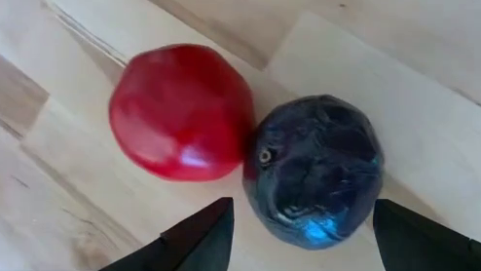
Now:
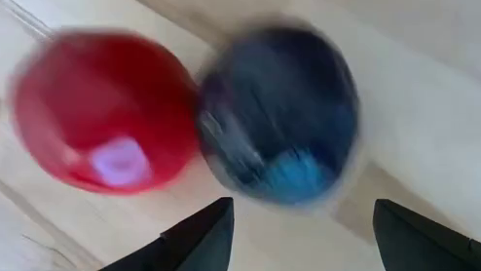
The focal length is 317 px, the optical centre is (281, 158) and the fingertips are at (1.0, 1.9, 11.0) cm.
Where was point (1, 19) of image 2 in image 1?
[50, 24]
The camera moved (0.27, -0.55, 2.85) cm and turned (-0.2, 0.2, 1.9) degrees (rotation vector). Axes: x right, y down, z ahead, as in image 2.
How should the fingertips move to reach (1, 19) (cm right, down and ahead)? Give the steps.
In image 1: (50, 24)
Lens distortion: small
Without the rotation = (50, 24) rotated by (0.2, -0.2, -1.9) degrees = (44, 30)
Disparity in x = 44 - 1 = 43 px
Pixels from centre = 44 - 281 = -237 px
Depth = (focal length × move right - pixels from centre × move ahead) / disparity = (317 × 0.27 - (-237) × 2.85) / 43 = (85.59 - (-675.45)) / 43 = 761.04 / 43 = 17.7 cm
Right of the camera ≈ -15.9 cm
Down from the camera ≈ -7.9 cm
From the fingertips = (right, down, depth) - fingertips = (-15.9, -7.9, 17.7) - (1.0, 1.9, 11.0) = (-16.9, -9.8, 6.7) cm
Between the fingers? no
